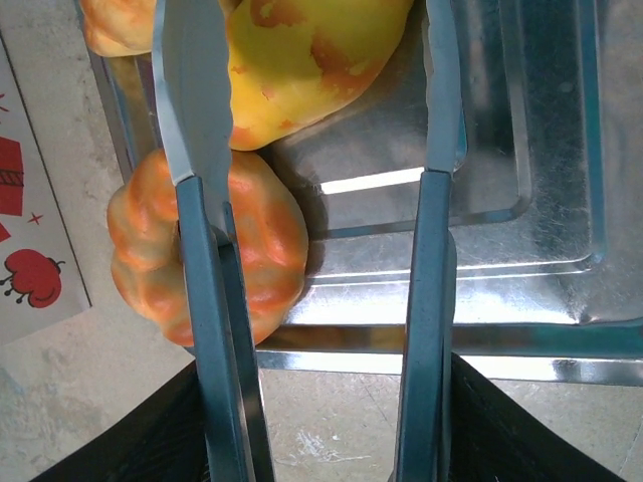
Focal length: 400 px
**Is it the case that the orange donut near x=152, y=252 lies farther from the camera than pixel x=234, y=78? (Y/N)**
Y

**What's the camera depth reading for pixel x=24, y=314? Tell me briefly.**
Depth: 9.1 inches.

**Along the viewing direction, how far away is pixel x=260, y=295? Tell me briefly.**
6.9 inches.

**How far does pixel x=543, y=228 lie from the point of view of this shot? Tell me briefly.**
Somewhere near 5.9 inches.

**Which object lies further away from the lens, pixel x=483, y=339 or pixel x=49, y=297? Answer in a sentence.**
I think pixel x=49, y=297.

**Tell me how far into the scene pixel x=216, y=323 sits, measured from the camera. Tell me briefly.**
Looks like 3.2 inches.

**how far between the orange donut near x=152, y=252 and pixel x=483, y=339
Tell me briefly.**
About 6.2 inches, straight-line.

